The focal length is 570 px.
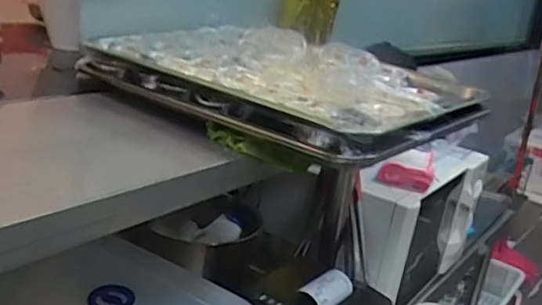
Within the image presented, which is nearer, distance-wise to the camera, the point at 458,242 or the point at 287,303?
the point at 287,303

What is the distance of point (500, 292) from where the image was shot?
7.321 feet

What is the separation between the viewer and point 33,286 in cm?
65.3

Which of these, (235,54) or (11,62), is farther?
(11,62)

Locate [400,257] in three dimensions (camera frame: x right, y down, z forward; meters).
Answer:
(0.229, 0.186, 1.013)

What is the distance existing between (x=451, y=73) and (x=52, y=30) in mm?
754

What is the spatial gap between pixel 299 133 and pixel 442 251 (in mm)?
739

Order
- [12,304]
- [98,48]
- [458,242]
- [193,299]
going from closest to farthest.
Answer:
[12,304], [193,299], [98,48], [458,242]

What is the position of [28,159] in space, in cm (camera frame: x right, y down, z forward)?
(-36.6, 1.1, 86.6)

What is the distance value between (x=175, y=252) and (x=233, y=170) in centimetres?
25.5

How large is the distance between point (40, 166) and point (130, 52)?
240 millimetres

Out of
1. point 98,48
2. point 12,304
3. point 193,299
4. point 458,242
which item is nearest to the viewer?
point 12,304

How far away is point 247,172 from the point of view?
2.059 ft

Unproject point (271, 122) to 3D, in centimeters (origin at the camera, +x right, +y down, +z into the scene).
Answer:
(0.0, -3.4, 64.2)

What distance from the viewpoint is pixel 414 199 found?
0.924 meters

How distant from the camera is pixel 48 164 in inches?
33.81

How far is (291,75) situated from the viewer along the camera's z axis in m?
0.768

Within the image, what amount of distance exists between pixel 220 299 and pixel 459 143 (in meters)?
0.623

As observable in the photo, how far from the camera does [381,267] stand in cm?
104.6

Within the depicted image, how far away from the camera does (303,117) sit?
58.7cm

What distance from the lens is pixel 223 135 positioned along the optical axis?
654mm

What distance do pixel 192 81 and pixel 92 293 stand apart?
0.281 m

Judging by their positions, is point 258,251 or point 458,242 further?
point 458,242
